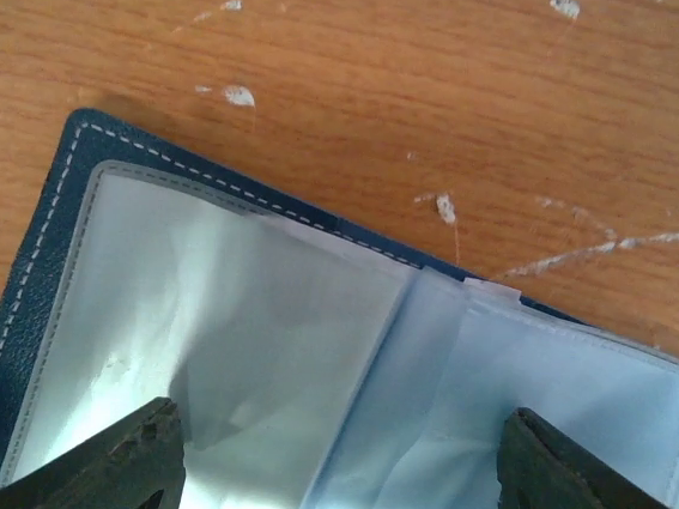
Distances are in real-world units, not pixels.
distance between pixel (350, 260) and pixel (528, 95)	0.050 m.
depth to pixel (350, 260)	0.096 m.
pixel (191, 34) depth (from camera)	0.098 m.
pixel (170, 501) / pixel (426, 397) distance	0.054 m.
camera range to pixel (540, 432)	0.078 m.
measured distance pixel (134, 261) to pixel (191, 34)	0.049 m.
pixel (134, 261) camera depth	0.097 m.
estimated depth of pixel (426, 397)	0.097 m.
